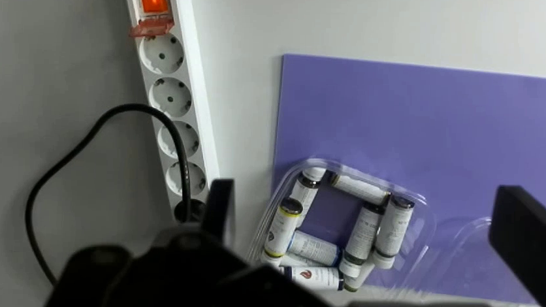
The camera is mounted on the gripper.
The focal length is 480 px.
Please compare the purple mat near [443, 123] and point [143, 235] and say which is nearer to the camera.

the purple mat near [443, 123]

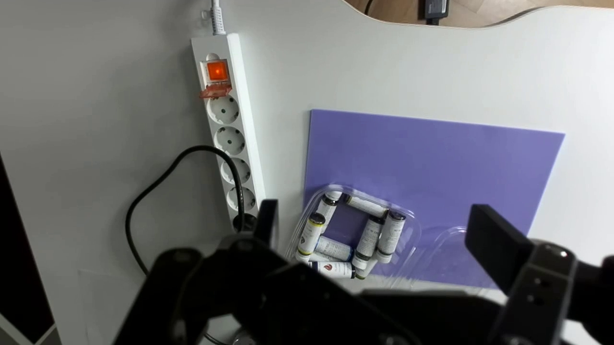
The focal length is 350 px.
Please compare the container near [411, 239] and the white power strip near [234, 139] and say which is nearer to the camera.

the white power strip

